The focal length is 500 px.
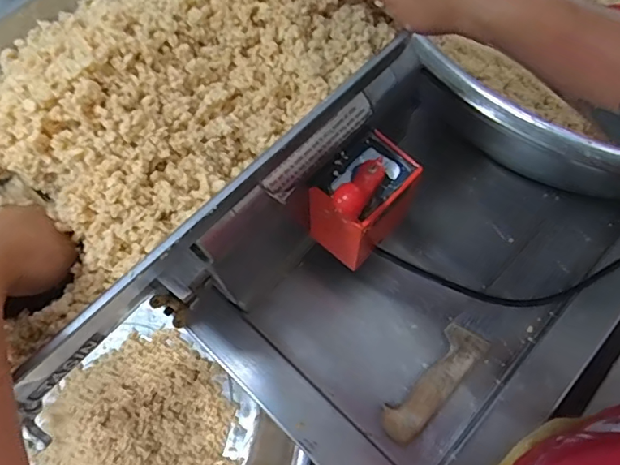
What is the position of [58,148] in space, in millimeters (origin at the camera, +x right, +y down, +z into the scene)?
(-142, -48, 285)

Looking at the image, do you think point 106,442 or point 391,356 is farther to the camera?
point 106,442

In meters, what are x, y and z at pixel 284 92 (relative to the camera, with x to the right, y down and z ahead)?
(-0.018, -0.097, 0.344)

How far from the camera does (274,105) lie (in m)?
0.340

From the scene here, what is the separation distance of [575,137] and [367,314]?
27.2 cm

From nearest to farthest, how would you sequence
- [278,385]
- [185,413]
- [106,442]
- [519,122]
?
1. [519,122]
2. [278,385]
3. [106,442]
4. [185,413]

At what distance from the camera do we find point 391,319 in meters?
0.547

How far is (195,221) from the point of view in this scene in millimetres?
266

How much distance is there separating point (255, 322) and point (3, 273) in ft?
1.038

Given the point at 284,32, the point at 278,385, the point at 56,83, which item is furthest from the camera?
the point at 278,385

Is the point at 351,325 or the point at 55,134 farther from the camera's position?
the point at 351,325

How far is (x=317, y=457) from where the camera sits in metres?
0.475

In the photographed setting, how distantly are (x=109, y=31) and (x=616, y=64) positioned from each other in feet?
0.935

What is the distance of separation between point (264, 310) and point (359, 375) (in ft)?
0.396

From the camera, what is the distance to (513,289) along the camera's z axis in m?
0.553

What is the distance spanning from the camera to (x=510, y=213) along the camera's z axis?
1.923 feet

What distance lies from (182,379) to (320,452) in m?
0.404

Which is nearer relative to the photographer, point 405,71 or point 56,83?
point 56,83

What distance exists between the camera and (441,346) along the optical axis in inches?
20.65

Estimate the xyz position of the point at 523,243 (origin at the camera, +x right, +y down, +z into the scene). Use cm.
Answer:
(24.8, 1.2, 57.5)

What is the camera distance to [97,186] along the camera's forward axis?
0.946ft

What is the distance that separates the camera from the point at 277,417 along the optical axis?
1.593 feet

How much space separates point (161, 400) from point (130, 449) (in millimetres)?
85
